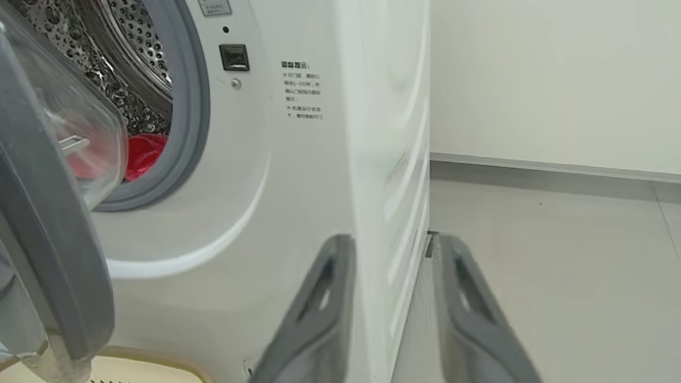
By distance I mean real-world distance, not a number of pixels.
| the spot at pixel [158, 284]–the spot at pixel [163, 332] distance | 3.1 inches |
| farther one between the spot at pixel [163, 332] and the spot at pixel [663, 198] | the spot at pixel [663, 198] |
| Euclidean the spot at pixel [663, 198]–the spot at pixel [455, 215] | 16.1 inches |
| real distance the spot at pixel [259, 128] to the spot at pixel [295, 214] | 3.0 inches |
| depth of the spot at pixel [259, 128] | 16.2 inches |
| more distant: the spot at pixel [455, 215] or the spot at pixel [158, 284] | the spot at pixel [455, 215] |
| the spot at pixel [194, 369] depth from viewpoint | 20.2 inches |
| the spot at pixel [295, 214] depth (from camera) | 16.9 inches |
